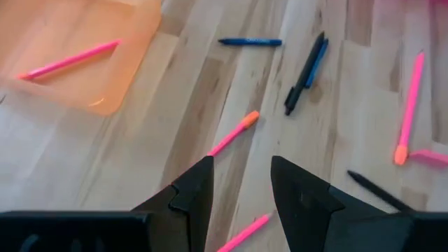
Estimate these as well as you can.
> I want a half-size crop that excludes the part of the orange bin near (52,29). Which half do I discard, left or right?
Left
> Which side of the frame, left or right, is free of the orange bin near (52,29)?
Right
